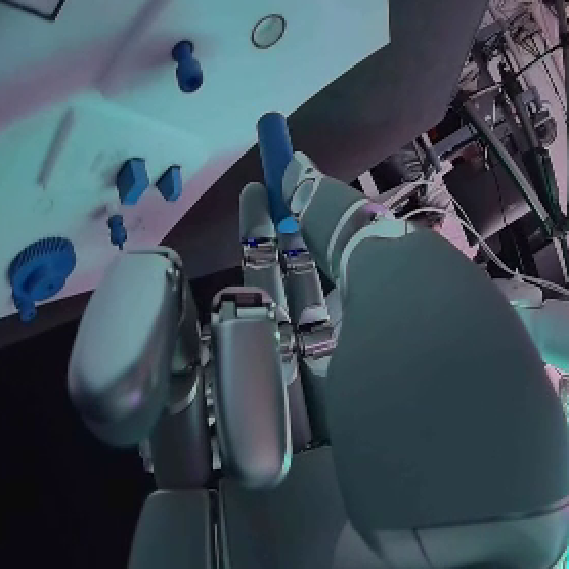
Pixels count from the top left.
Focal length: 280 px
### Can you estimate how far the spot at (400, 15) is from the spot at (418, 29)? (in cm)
Straight line: 4.2 centimetres.

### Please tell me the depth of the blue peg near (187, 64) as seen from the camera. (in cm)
I'd estimate 12.1 centimetres.

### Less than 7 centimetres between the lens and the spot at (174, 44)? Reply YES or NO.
NO

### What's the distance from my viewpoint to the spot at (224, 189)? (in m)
It's roughly 0.325 metres from the lens.

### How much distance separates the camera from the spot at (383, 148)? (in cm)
That's 50.0 centimetres.

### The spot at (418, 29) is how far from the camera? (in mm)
Maybe 200 millimetres.

